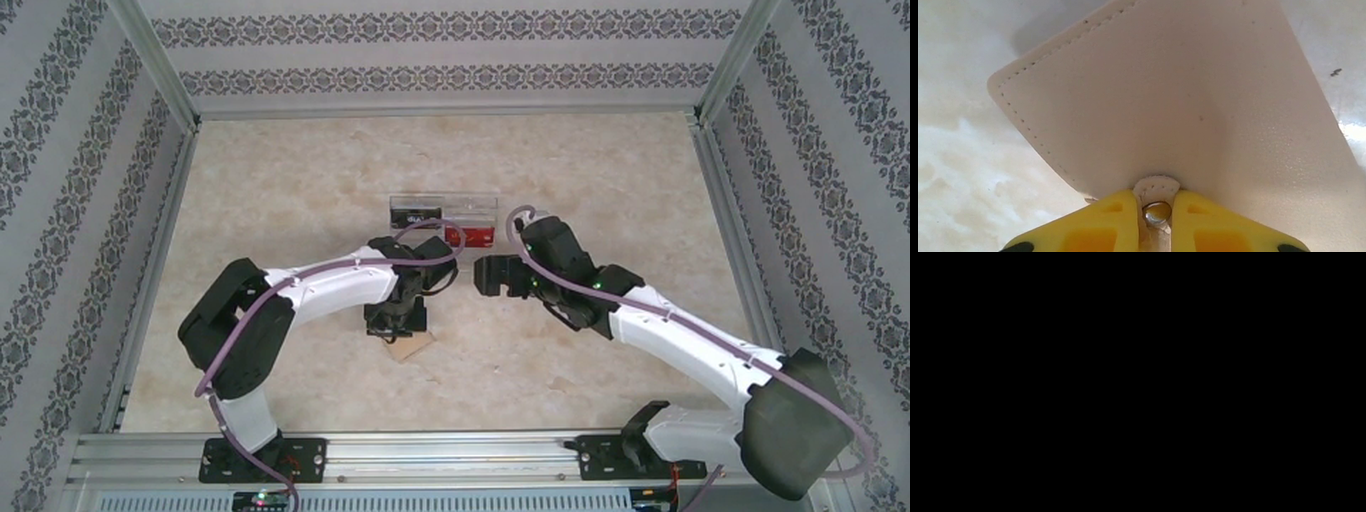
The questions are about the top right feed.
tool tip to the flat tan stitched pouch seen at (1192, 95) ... 3.5 cm
